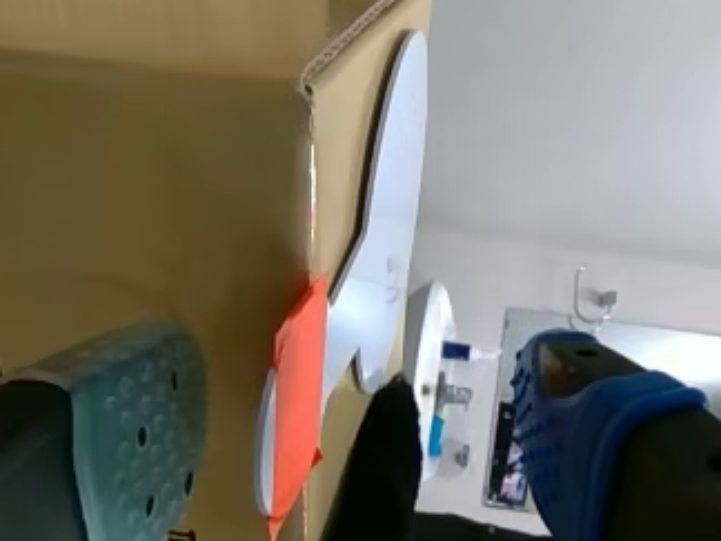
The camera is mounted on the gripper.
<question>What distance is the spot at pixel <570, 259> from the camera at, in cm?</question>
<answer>The camera is 264.2 cm from the spot at pixel <570, 259>.</answer>
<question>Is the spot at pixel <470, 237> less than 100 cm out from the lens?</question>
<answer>no</answer>
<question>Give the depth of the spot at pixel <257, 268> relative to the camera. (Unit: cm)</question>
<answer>The depth is 11.7 cm.</answer>
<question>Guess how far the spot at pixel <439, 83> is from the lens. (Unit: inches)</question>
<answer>Roughly 75.4 in.</answer>
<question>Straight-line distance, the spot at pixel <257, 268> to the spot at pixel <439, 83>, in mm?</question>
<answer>Just about 1852 mm.</answer>
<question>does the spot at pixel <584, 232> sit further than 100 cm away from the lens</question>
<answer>yes</answer>
